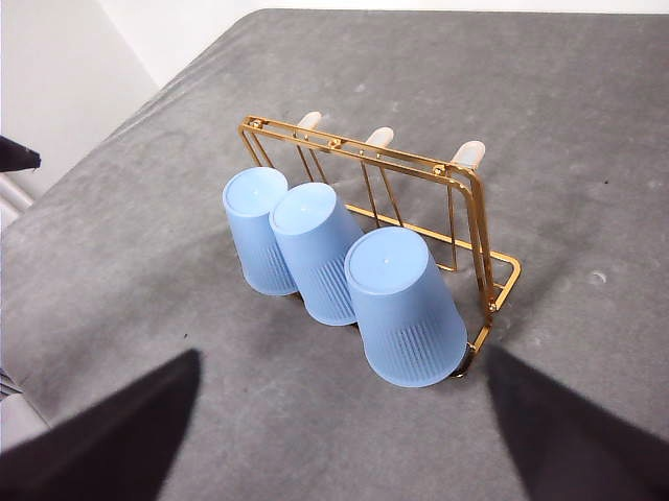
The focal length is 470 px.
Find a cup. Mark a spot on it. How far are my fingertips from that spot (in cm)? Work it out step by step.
Where the fingertips would meet: pixel (346, 361), depth: about 12.3 cm
Cup: pixel (412, 326), depth: about 30.5 cm
Forward = object depth - fingertip depth = 30.5 - 12.3 = 18.2 cm
Right of the fingertips: about 4.4 cm
Down from the fingertips: about 2.0 cm
Distance = sqrt(forward^2 + right^2 + down^2) = sqrt(18.2^2 + 4.4^2 + 2.0^2) = 18.8 cm
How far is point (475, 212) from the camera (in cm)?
30.6
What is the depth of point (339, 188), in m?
0.580
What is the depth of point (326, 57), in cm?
77.7
